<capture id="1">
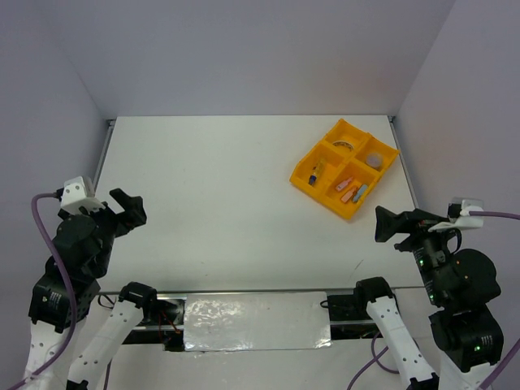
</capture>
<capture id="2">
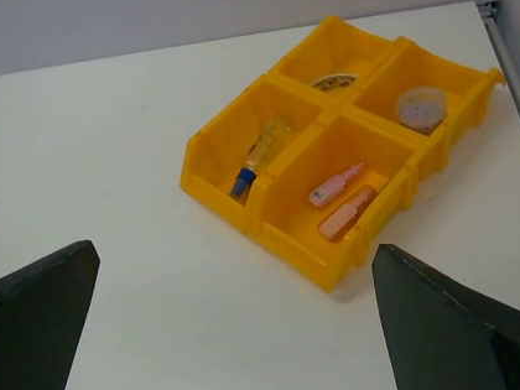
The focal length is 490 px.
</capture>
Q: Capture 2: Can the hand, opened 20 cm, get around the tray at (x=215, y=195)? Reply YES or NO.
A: NO
